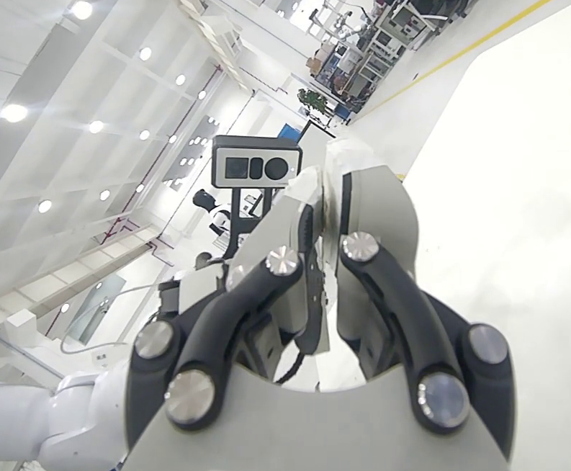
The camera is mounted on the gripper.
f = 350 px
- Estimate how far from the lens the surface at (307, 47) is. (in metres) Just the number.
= 5.82
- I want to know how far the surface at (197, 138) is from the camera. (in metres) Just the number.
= 7.07
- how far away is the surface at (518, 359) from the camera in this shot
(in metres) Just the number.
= 0.25
